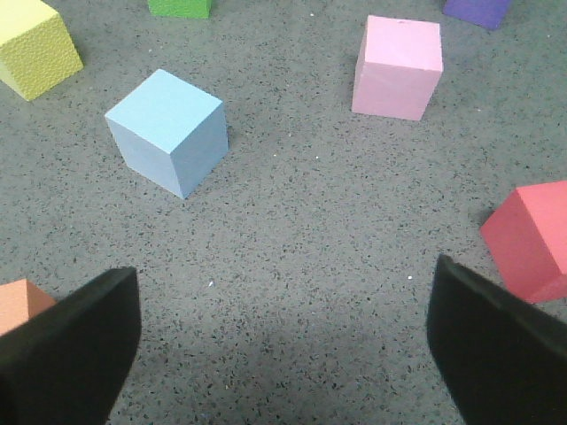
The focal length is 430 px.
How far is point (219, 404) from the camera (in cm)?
26.6
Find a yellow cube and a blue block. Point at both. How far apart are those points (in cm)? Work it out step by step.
Yellow cube: pixel (38, 53), depth ≈ 37.0 cm
Blue block: pixel (168, 126), depth ≈ 30.3 cm
Difference across the image ≈ 14.5 cm
Depth difference = 37.0 - 30.3 = 6.7 cm
Straight-line distance = √(difference across the image² + depth difference²) = √(14.5² + 6.7²) = 16.0 cm
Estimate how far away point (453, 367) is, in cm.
9.3
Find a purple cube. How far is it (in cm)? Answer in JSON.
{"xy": [487, 13], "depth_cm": 45.6}
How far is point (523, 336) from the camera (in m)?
0.073
